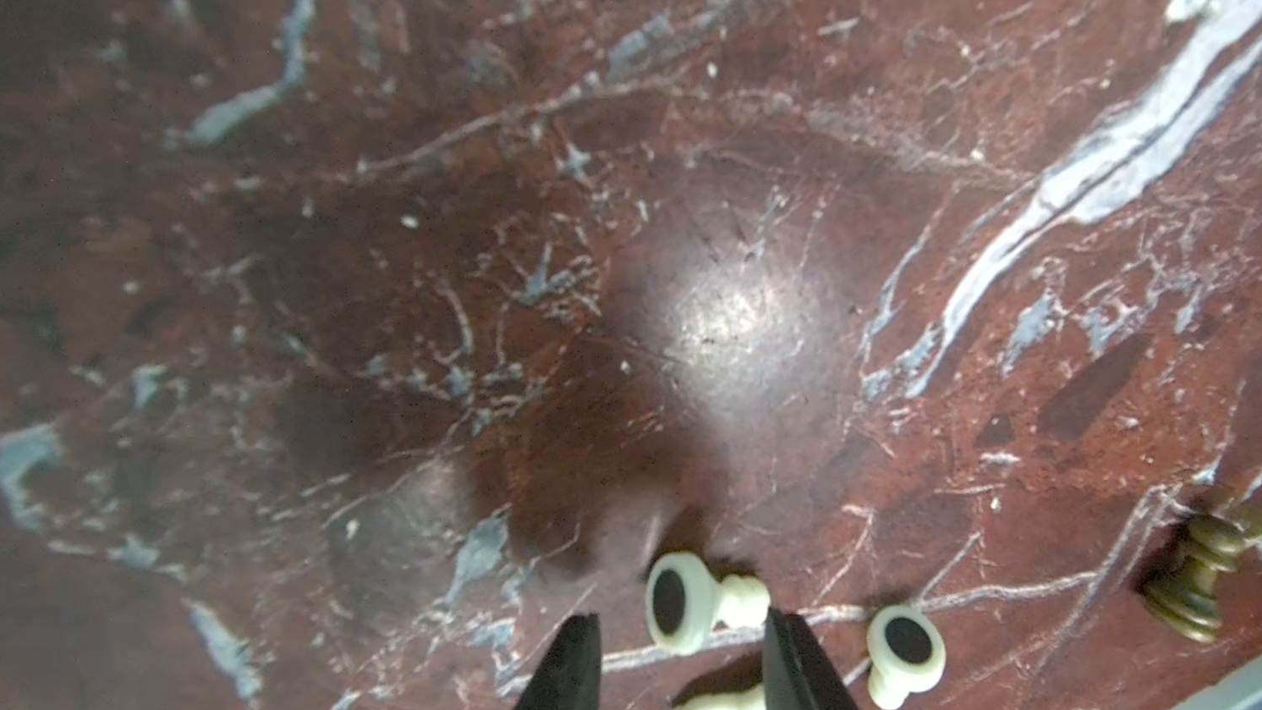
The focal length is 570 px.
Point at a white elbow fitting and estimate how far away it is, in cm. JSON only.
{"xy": [691, 602], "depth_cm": 10.0}
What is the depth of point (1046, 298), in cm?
11.1
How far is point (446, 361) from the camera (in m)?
0.088
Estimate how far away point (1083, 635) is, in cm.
15.4
